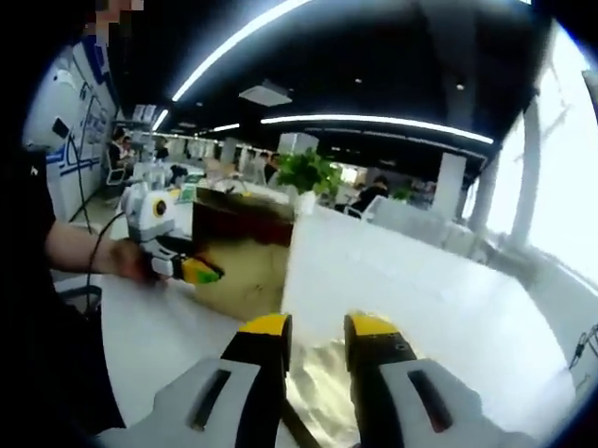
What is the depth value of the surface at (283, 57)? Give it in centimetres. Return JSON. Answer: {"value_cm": 229.8}
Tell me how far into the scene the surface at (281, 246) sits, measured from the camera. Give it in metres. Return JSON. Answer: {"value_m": 0.214}
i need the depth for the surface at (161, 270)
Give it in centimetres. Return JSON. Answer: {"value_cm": 21.3}
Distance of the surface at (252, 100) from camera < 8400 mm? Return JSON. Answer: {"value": true}
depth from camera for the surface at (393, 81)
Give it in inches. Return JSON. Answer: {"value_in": 90.7}
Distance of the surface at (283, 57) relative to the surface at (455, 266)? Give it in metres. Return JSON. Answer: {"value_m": 3.362}
